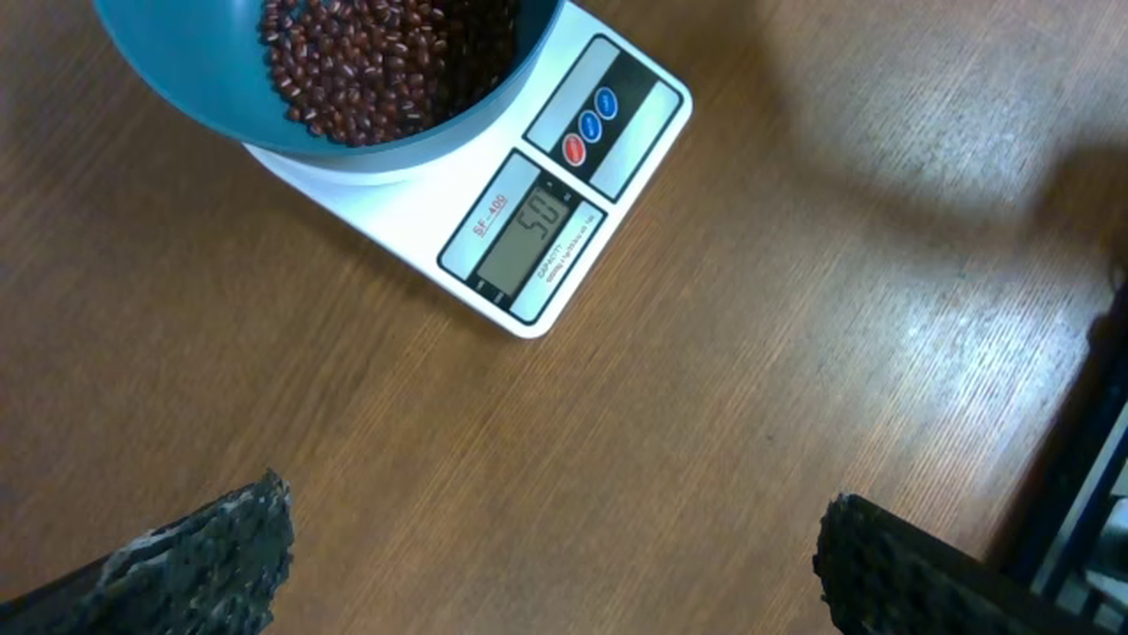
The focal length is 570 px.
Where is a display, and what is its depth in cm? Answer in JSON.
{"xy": [541, 214], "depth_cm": 27.7}
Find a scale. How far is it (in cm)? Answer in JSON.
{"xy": [503, 217], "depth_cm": 27.4}
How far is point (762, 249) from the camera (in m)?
0.30
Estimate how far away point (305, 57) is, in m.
0.25
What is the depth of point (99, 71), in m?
0.29
